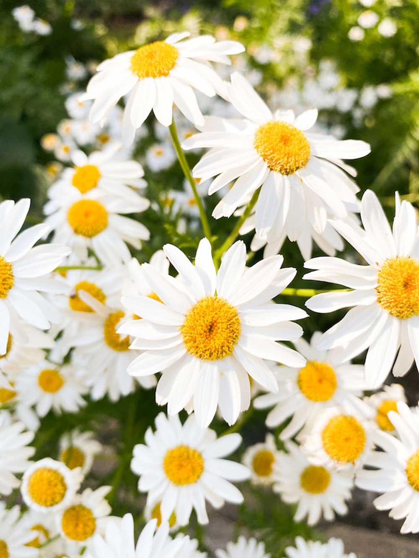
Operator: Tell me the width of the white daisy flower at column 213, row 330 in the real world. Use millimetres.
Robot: Approximately 55 mm
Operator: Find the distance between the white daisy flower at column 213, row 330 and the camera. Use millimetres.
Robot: Approximately 225 mm
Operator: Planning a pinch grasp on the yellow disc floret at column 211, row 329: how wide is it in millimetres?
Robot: Approximately 19 mm
